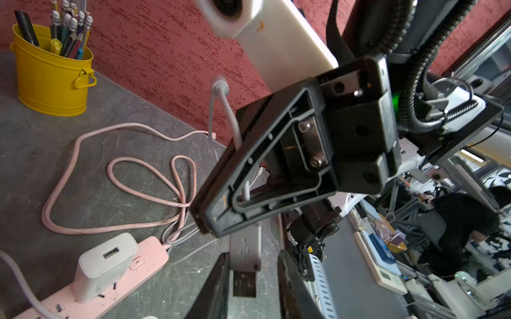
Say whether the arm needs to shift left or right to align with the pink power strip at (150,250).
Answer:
left
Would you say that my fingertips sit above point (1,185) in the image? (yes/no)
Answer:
No
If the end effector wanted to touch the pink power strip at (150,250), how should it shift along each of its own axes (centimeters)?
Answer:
14.8 to the left, 13.9 down and 11.2 forward
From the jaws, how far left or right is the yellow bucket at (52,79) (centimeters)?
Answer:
34.6 to the left
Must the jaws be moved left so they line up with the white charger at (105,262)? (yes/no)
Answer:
Yes
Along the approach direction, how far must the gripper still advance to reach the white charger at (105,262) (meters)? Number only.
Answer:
0.051
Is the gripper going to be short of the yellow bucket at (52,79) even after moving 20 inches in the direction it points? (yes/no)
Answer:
No
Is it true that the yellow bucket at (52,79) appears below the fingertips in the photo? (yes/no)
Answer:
No
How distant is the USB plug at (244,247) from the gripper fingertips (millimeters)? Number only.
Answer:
10
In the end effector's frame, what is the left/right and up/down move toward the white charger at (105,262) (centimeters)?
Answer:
14.5 to the left and 7.7 down
